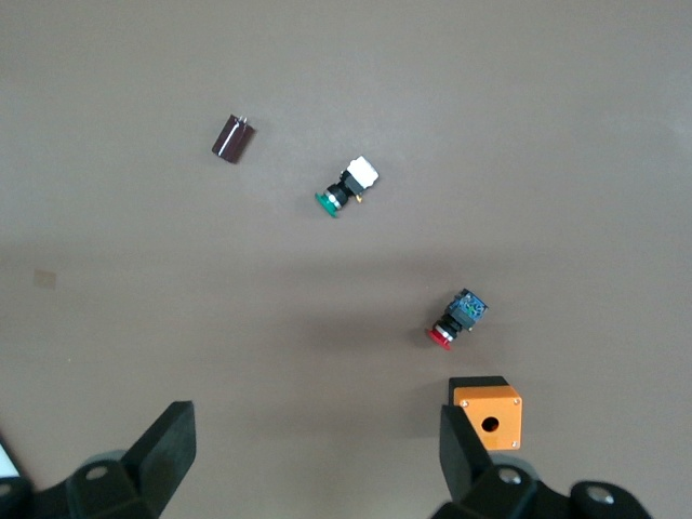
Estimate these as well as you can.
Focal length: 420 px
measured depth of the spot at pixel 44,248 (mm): 547
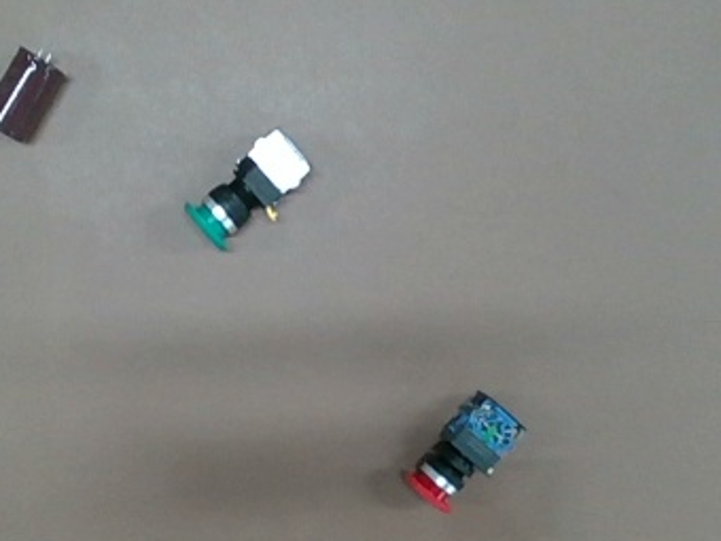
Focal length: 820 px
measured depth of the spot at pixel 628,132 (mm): 559
